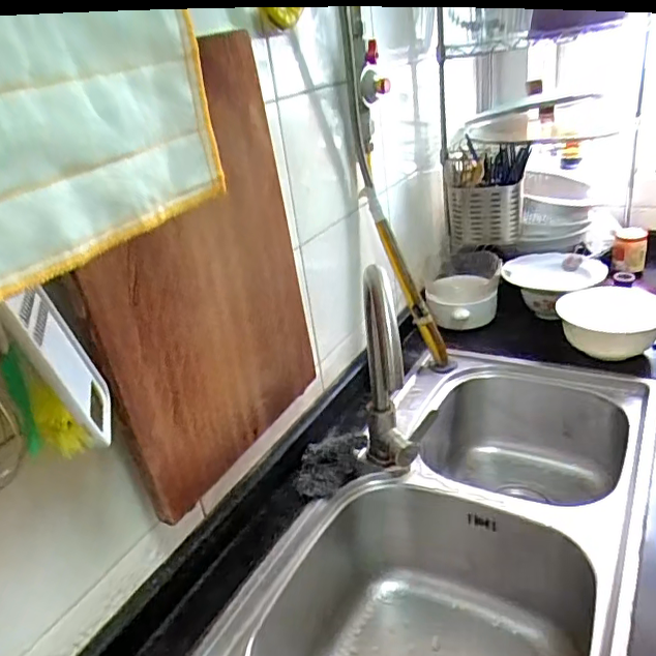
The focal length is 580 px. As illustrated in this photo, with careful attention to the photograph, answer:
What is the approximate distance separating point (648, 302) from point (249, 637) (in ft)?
3.174

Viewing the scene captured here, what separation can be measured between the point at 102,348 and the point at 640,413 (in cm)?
90.8

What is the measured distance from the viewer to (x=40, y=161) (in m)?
0.322

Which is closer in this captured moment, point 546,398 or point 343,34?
point 343,34

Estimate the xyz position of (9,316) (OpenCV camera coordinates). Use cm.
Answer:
(-21.4, -0.8, 39.0)

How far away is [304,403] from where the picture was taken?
3.284ft

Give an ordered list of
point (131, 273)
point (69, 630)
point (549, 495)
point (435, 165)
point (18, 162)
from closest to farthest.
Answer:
1. point (18, 162)
2. point (131, 273)
3. point (69, 630)
4. point (549, 495)
5. point (435, 165)

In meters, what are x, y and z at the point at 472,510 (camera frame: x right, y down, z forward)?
(0.215, 0.272, 0.861)

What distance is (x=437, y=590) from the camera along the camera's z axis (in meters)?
0.920

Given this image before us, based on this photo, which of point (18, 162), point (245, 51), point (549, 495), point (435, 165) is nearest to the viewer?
point (18, 162)

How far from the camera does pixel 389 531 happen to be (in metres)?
0.907

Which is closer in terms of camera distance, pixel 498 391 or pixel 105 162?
pixel 105 162

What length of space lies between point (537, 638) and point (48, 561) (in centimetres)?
66.8

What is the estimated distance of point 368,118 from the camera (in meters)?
1.098

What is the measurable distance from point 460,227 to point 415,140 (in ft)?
1.347

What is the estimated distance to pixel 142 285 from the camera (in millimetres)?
552

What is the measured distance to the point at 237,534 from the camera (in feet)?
2.604

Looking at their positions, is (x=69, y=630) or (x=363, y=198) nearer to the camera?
(x=69, y=630)

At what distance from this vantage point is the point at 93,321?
51.2 cm

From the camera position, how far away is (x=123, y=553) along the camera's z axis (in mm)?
648

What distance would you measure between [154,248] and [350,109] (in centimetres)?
59.4

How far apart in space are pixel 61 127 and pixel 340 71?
0.787m

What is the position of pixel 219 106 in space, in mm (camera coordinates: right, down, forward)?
(-126, -260, 676)
